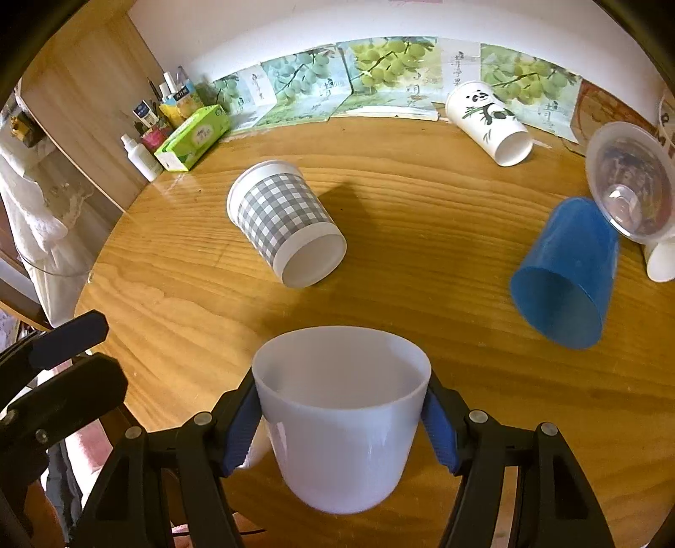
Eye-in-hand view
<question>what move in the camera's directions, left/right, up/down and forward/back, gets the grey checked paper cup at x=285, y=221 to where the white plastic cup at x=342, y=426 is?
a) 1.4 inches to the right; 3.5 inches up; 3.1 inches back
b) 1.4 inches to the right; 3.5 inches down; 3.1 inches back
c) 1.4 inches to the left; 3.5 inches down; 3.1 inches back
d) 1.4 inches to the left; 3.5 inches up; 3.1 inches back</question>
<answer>b</answer>
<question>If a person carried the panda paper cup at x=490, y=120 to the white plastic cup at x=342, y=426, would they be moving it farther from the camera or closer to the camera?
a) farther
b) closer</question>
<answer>b</answer>
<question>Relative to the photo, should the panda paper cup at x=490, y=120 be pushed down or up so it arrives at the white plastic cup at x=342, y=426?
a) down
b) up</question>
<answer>a</answer>
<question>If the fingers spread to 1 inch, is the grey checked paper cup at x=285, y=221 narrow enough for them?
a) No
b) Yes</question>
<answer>a</answer>
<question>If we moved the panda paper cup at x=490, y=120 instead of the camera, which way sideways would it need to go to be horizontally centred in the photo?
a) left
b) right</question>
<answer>a</answer>
